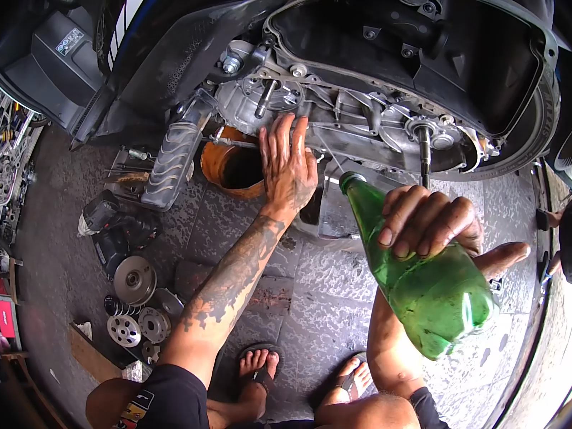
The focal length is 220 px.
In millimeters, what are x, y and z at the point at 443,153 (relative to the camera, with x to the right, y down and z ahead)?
(279, -108, 306)

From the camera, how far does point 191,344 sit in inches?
8.22

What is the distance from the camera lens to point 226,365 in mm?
460

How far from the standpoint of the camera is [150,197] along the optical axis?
0.491 feet

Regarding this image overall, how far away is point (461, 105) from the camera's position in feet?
0.551

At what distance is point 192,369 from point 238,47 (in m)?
0.356

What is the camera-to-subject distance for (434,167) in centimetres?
32.8

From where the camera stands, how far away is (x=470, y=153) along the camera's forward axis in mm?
261

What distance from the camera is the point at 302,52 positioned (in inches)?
7.44

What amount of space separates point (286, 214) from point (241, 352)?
0.399m

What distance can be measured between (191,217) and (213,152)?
187 mm

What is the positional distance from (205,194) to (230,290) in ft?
1.278

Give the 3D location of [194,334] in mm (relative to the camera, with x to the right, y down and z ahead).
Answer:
(-110, 144, 219)

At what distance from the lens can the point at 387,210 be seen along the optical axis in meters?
0.156

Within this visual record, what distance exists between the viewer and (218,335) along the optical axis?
0.802 ft

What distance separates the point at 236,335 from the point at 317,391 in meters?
0.268

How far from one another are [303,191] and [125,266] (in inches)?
20.34

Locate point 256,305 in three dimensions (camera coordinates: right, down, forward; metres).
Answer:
(-0.070, 0.211, 0.478)
